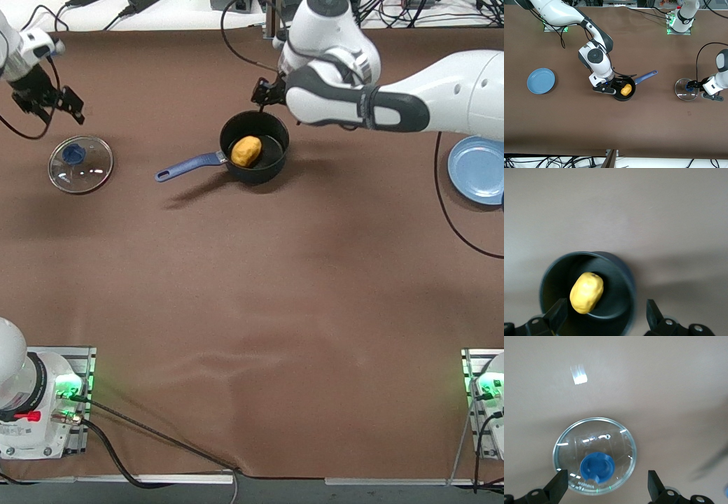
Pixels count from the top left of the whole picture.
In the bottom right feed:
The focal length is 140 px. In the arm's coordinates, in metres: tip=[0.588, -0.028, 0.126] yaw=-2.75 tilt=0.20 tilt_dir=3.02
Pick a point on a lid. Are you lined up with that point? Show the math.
Lid: pixel (595, 455)
Going straight down, the gripper lands at: (601, 439)
Error right in the picture ~ -0.015 m
Error up in the picture ~ -0.016 m
Picture right, in the arm's axes = (cos(yaw), sin(yaw)) = (cos(-2.75), sin(-2.75)) = (-0.924, -0.382)
Picture up, in the arm's axes = (-sin(yaw), cos(yaw)) = (0.382, -0.924)
Move = error right * picture right + error up * picture up = -0.015 * (-0.924, -0.382) + (-0.016) * (0.382, -0.924) = (0.008, 0.021) m
Goal = tip + move = (0.588, -0.028) + (0.008, 0.021) = (0.596, -0.007) m
Distance to move = sqrt(0.008**2 + 0.021**2) = 0.022 m
Lined up (within 0.02 m)? 0.022 >= 0.02, so no
